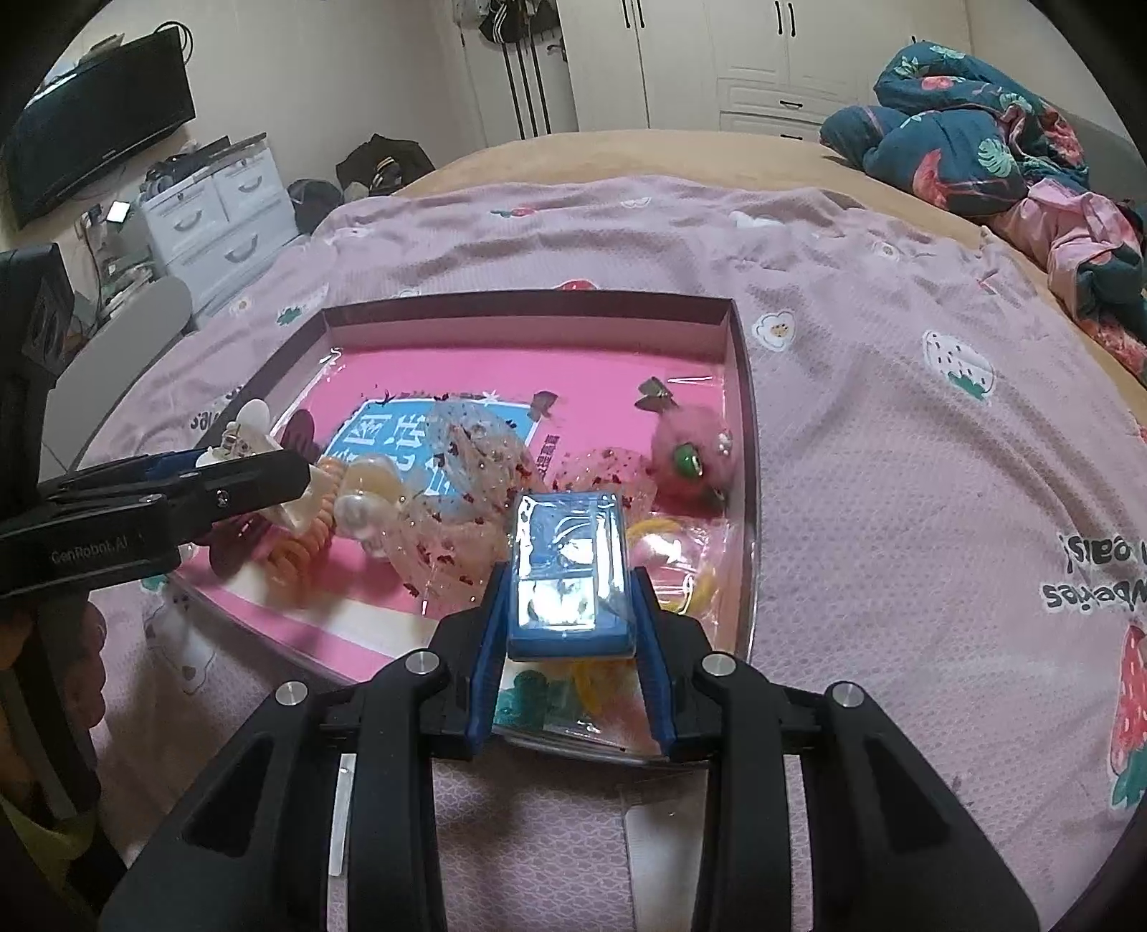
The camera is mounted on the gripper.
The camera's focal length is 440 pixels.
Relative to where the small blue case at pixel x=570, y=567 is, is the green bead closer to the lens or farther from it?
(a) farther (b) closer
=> (a) farther
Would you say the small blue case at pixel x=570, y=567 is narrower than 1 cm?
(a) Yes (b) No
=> (b) No
